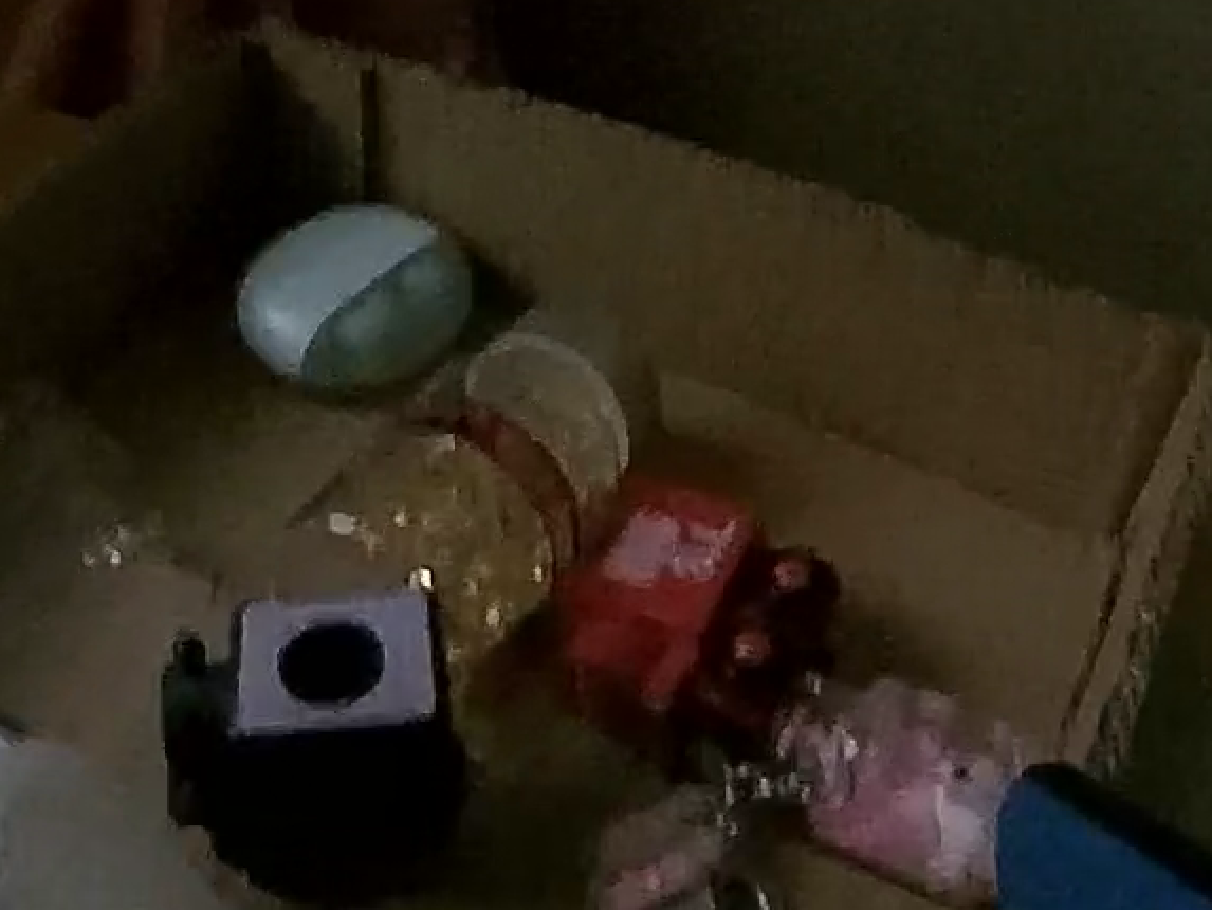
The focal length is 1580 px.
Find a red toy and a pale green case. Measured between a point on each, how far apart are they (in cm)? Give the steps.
Red toy: at (684, 616), depth: about 29.2 cm
Pale green case: at (356, 299), depth: about 36.5 cm
Gap in the image plane: about 9.3 cm
Depth gap = 36.5 - 29.2 = 7.3 cm
Straight-line distance = sqrt(gap in the image plane^2 + depth gap^2) = sqrt(9.3^2 + 7.3^2) = 11.8 cm
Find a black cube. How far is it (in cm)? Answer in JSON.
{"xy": [324, 712], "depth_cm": 24.7}
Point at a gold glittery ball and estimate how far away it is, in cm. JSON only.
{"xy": [451, 532], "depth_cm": 29.4}
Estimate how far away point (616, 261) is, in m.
0.375
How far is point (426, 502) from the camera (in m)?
0.295
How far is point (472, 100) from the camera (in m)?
0.368
